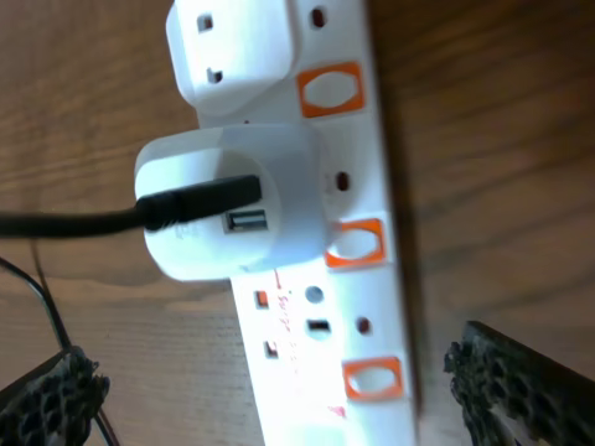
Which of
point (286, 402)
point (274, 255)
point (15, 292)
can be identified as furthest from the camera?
point (15, 292)

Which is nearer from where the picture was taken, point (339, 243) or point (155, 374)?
point (339, 243)

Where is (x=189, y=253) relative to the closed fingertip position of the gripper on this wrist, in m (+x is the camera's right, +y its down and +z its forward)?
(-0.026, -0.024, 0.035)

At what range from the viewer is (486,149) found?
14.6cm

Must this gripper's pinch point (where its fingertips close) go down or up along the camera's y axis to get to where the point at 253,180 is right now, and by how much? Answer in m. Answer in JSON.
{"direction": "up", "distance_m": 0.046}

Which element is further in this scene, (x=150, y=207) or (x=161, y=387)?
(x=161, y=387)

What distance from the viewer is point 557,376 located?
6.9 cm

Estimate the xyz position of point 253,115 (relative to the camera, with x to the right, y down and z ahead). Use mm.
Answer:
(-16, -38, 141)

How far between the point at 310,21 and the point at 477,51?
58 millimetres

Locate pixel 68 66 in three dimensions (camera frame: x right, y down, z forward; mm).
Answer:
(-118, -81, 196)

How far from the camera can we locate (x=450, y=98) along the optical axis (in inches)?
5.75

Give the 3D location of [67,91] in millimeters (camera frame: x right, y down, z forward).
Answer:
(-121, -70, 200)

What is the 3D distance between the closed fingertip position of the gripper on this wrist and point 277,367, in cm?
7.6

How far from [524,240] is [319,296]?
0.075 metres

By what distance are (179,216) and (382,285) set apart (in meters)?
0.086

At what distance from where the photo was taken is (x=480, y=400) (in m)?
0.075

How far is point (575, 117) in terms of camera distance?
0.448 ft

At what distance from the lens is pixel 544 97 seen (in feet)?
0.452

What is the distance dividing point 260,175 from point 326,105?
41 millimetres

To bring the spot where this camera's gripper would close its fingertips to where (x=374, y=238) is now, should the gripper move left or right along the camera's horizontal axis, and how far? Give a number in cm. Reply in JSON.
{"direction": "right", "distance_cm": 3.6}

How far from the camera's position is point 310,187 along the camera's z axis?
112 mm

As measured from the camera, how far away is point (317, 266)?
5.80 inches

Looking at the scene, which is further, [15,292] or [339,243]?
[15,292]

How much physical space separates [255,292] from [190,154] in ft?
0.221

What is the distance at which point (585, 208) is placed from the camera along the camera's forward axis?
142mm

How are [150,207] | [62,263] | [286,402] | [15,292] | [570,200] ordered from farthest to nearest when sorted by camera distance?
[15,292] → [62,263] → [286,402] → [570,200] → [150,207]
